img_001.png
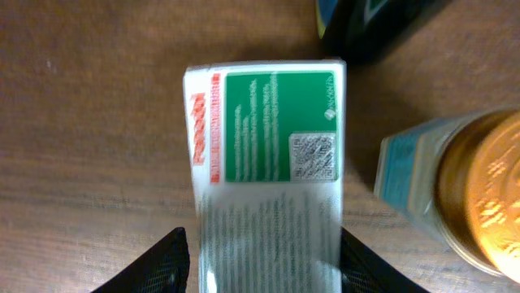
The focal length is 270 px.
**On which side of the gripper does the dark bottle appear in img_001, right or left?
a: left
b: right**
b

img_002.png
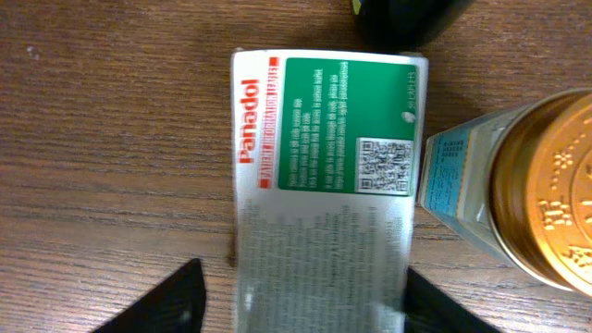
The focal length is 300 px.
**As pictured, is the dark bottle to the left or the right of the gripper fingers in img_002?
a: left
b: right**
b

